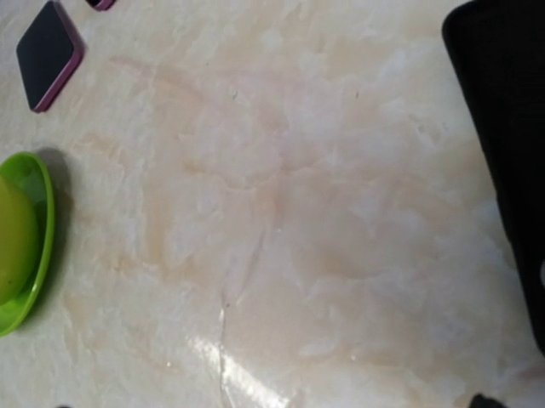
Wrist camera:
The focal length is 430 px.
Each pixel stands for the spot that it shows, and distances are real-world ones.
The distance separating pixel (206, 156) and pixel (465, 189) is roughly 138 mm.
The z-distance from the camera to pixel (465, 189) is 163 mm.
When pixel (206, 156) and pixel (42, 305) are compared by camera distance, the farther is pixel (42, 305).
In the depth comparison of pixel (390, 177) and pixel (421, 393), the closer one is pixel (421, 393).
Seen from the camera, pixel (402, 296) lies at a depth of 167 mm.
